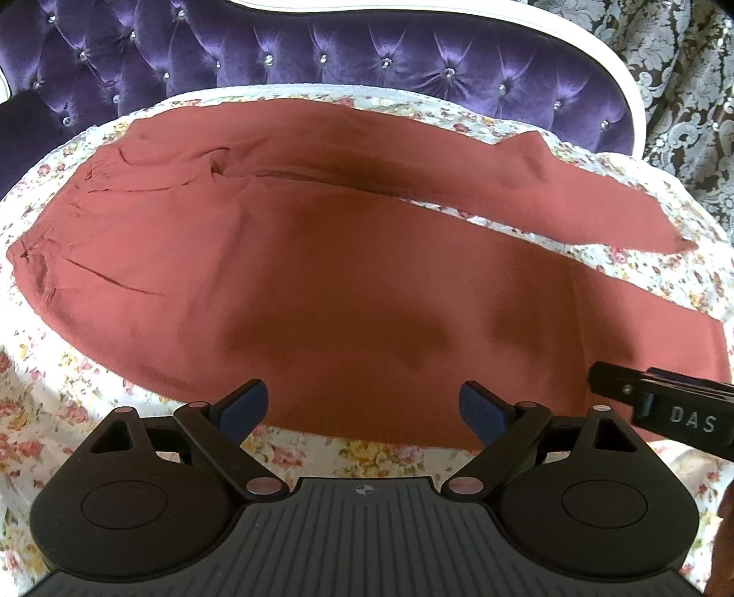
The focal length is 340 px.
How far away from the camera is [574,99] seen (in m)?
0.400

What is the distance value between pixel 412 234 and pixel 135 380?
0.227m

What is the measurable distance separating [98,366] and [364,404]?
0.190 meters

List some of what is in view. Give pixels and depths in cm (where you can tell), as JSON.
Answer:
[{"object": "purple tufted headboard", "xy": [321, 51], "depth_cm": 41.9}, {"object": "floral bedsheet", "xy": [55, 404]}]

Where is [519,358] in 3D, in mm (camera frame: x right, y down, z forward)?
(103, 33, 215)

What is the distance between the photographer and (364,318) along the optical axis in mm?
218

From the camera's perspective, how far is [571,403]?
0.654 ft

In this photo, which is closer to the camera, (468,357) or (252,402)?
(252,402)

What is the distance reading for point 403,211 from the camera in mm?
274

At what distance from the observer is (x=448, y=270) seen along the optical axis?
9.75 inches

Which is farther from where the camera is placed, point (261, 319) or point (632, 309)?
point (632, 309)

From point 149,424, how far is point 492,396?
4.27 inches

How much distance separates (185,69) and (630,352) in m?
0.714

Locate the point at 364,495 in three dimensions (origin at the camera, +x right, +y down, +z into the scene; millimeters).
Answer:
(-1, 36, 60)

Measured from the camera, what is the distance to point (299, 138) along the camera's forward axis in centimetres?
28.3

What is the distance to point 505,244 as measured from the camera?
272 millimetres

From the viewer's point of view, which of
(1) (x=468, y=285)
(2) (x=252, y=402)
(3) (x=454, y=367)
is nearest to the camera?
(2) (x=252, y=402)

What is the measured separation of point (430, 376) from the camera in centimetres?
20.3
